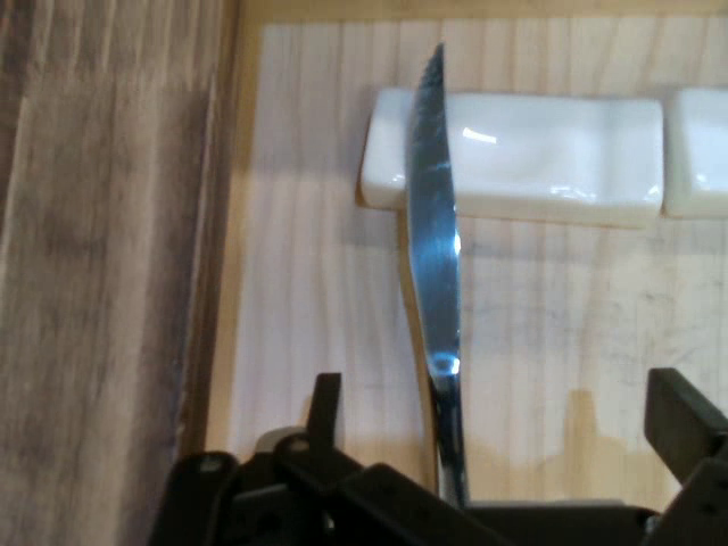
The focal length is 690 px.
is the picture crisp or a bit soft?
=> it's a bit soft and grainy, though everything is still easy to make out.
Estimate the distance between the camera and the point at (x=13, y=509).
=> Around 14.6 centimetres.
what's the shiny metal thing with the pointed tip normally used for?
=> cutting food
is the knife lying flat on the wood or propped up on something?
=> its blade is propped up on a white glossy rest.
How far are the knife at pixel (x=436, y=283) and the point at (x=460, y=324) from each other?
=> Around 2.8 centimetres.
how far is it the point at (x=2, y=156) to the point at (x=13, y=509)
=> Around 8.0 centimetres.
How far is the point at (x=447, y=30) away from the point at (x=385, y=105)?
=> Around 5.3 centimetres.
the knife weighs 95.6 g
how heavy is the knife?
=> 95.6 g
